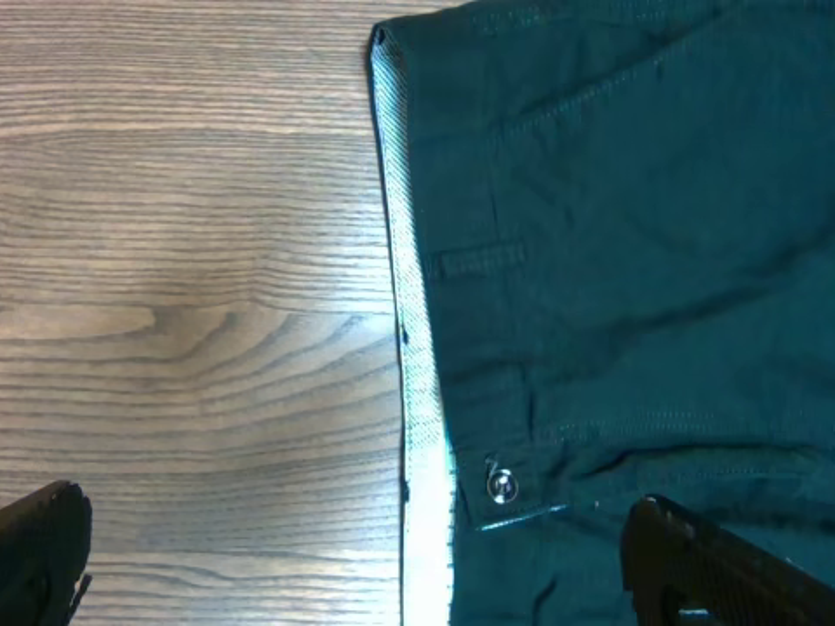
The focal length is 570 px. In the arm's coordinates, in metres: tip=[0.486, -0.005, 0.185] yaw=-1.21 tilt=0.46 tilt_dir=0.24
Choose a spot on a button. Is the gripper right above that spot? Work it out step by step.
Button: at (500, 484)
Going straight down, the gripper lands at: (335, 382)
Gap right in the picture ≈ 0.082 m
Gap up in the picture ≈ -0.049 m
Picture right, in the arm's axes = (cos(yaw), sin(yaw)) = (cos(-1.21), sin(-1.21)) = (0.353, -0.936)
Picture up, in the arm's axes = (-sin(yaw), cos(yaw)) = (0.936, 0.353)
Move = gap right · picture right + gap up · picture up = 0.082 · (0.353, -0.936) + (-0.049) · (0.936, 0.353) = (-0.017, -0.094) m
New position = tip + move = (0.486, -0.005) + (-0.017, -0.094) = (0.469, -0.099) m
Length of the move = √((-0.017)² + (-0.094)²) = 0.096 m
Lined up (within 0.02 m)? 0.096 ≥ 0.02, so no
